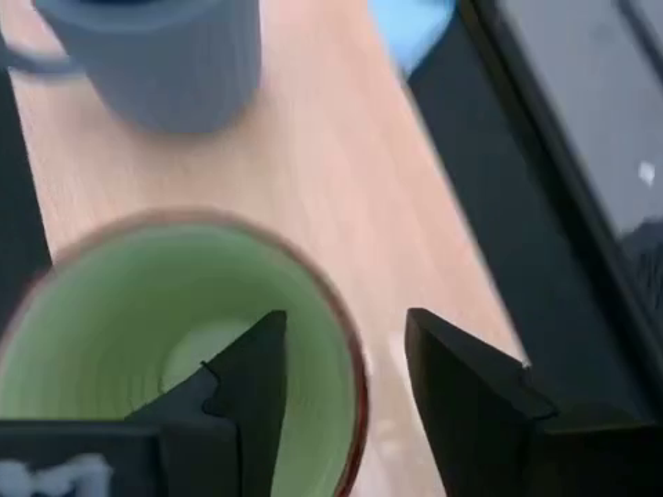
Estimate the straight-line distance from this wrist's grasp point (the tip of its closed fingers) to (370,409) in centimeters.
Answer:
11.8

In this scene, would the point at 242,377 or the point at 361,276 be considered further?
the point at 361,276

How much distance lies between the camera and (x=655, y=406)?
36.2 centimetres

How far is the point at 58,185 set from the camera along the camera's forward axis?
0.229m

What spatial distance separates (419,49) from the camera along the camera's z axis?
417mm

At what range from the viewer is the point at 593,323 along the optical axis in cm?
38.1

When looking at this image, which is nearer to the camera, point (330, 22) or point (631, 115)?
point (330, 22)

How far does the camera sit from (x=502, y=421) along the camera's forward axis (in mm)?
66

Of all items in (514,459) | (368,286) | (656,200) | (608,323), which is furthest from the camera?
(656,200)

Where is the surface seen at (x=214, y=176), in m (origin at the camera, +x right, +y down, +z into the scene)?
(-0.063, -0.039, 0.238)

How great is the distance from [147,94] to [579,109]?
1.479 metres

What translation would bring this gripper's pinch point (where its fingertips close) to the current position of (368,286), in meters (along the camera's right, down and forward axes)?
(0.015, 0.000, 0.118)

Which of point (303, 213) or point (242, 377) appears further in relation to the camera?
point (303, 213)

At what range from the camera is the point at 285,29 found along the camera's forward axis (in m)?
0.264

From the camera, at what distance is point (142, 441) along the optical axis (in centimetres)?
3.4

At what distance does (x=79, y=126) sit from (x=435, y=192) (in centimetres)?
19.9

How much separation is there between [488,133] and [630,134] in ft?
3.962

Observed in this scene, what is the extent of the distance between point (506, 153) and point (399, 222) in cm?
23.5

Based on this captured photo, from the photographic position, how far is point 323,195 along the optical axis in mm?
239

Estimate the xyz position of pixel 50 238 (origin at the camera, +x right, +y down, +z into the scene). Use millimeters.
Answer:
(-143, -5, 219)

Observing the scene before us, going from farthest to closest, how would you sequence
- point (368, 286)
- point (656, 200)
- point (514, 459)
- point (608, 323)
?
1. point (656, 200)
2. point (608, 323)
3. point (368, 286)
4. point (514, 459)

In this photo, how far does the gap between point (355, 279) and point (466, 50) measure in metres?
0.328

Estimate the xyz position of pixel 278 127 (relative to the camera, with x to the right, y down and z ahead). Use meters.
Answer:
(-0.030, -0.067, 0.248)

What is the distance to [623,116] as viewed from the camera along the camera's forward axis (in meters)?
1.380

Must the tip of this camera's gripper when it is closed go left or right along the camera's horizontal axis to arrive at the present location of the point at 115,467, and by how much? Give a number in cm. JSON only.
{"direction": "left", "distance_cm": 2.1}

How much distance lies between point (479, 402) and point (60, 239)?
221mm

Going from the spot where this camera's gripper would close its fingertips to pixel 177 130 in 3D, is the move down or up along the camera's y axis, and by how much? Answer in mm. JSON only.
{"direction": "up", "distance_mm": 79}
